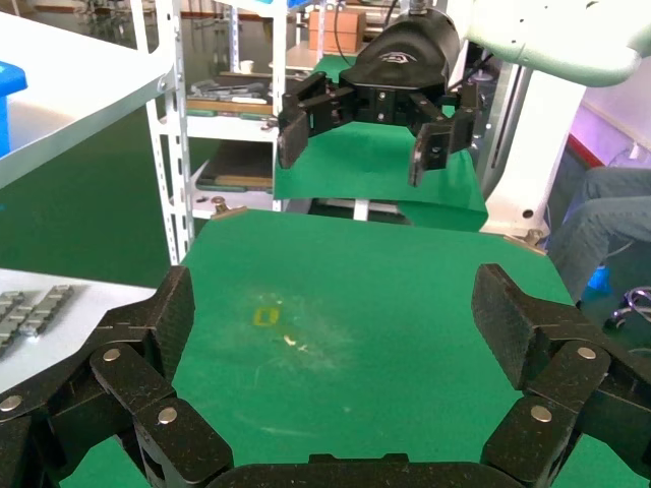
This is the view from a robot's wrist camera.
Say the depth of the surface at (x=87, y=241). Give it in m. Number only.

2.2

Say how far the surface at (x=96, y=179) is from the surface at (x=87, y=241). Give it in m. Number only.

0.8

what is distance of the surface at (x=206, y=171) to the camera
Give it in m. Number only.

2.2

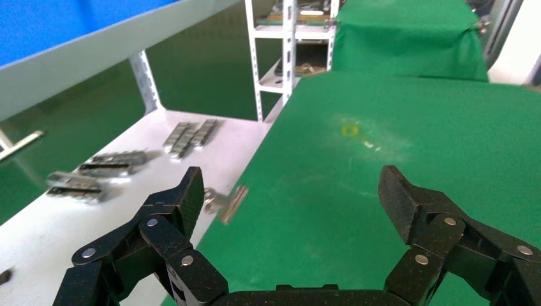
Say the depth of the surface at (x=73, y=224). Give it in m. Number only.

0.6

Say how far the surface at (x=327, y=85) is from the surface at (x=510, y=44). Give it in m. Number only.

1.8

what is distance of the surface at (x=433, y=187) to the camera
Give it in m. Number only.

0.5

